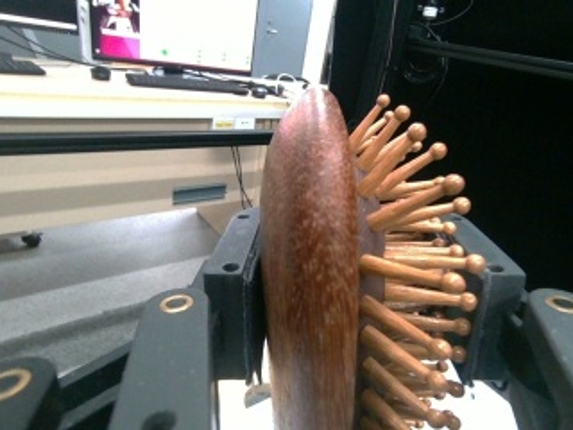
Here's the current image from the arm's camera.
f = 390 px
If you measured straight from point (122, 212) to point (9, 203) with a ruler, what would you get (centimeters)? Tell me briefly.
The vector from point (122, 212) to point (9, 203) has a length of 31.6 cm.
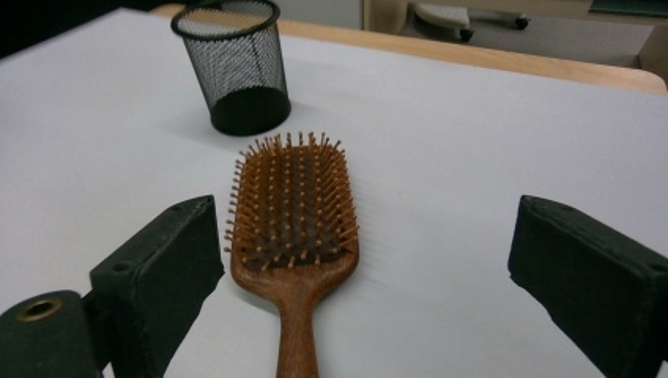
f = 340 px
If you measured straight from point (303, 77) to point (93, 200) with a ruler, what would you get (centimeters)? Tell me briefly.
The vector from point (303, 77) to point (93, 200) has a length of 24.6 cm.
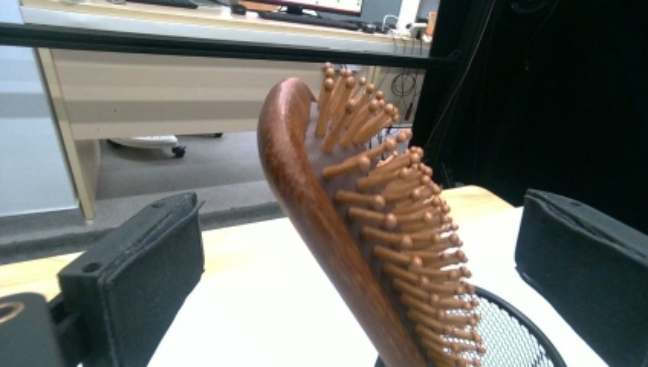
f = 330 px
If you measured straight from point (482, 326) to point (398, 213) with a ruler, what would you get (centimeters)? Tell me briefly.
The vector from point (482, 326) to point (398, 213) has a length of 15.8 cm.
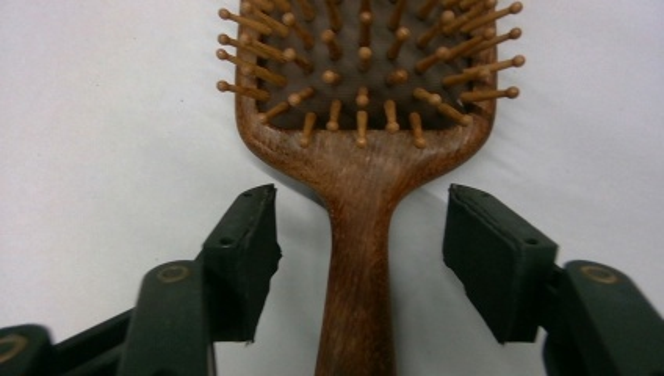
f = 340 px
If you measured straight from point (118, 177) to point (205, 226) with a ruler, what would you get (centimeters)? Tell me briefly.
The vector from point (118, 177) to point (205, 226) has a length of 3.9 cm.
